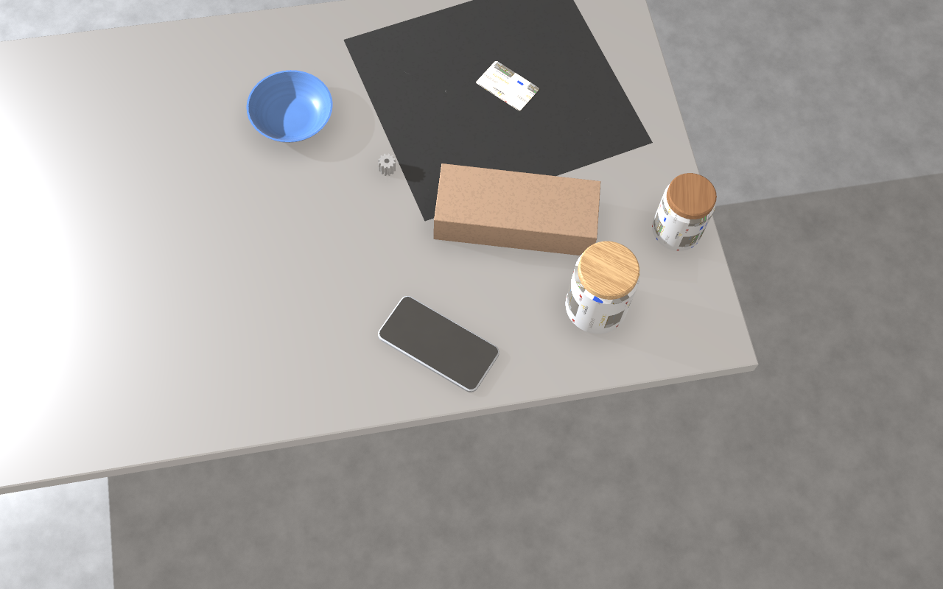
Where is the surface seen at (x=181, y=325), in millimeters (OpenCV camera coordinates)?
(-406, 43, 1578)

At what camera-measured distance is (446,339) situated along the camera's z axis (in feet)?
5.174

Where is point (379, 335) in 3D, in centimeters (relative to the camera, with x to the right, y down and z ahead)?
(-12.8, 5.7, 157.5)

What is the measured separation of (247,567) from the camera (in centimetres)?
203.8

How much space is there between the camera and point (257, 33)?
1.790 m

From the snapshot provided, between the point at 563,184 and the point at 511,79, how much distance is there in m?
0.240

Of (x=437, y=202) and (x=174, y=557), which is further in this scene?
(x=174, y=557)

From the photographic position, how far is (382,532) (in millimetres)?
2074

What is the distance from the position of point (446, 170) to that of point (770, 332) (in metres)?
0.943

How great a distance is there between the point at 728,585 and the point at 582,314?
0.783m

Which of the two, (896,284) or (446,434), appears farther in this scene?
(896,284)

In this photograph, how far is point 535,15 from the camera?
182.7cm

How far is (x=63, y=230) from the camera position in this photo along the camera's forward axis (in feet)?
5.352

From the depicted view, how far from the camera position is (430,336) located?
157.7cm

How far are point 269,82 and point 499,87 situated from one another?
1.164ft

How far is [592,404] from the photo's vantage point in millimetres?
2194

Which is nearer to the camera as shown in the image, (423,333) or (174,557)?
(423,333)
